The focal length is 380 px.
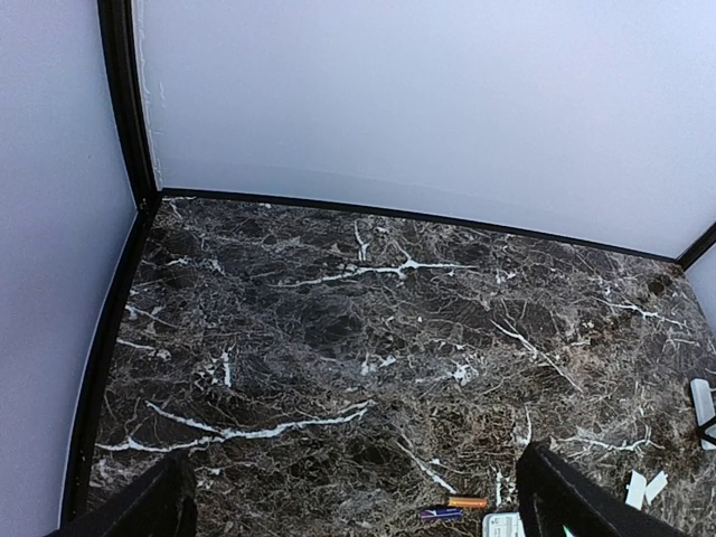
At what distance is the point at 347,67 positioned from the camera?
40.8 cm

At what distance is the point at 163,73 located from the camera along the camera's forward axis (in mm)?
390

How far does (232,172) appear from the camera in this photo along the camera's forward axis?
52.4 cm

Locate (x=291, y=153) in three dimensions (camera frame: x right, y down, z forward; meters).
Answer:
(-0.078, -0.159, 0.506)

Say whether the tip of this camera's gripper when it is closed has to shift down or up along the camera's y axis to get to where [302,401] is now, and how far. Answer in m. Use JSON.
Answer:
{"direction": "down", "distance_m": 0.080}

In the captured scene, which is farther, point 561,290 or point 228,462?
point 561,290

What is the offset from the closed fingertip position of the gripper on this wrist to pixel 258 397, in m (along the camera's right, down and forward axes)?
(-0.093, 0.075, 0.276)

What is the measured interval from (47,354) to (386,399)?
0.356 metres

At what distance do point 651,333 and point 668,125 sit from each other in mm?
363

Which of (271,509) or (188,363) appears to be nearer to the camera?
(271,509)

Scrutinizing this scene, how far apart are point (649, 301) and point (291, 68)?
0.738m

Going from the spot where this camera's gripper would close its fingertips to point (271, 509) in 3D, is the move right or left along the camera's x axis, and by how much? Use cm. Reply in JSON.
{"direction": "left", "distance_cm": 7.4}

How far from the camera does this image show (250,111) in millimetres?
448

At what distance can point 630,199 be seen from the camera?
1.907 ft

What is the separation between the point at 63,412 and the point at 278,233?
13.63 inches

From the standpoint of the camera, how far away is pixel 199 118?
0.448 m

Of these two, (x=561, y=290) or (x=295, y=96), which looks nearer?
(x=295, y=96)

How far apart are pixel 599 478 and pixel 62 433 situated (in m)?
0.633

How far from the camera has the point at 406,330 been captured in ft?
1.477

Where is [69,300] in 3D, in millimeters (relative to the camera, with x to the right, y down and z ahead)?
(-300, 33, 338)

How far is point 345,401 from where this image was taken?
15.11 inches

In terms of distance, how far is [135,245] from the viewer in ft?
1.561

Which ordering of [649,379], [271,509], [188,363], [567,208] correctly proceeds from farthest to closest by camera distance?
[567,208] → [649,379] → [188,363] → [271,509]

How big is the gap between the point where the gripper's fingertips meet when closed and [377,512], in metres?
0.290

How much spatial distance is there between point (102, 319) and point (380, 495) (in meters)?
0.378

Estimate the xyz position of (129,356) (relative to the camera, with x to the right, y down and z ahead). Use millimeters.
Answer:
(-236, 93, 360)

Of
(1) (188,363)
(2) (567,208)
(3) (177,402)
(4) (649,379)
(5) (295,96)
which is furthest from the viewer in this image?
(2) (567,208)
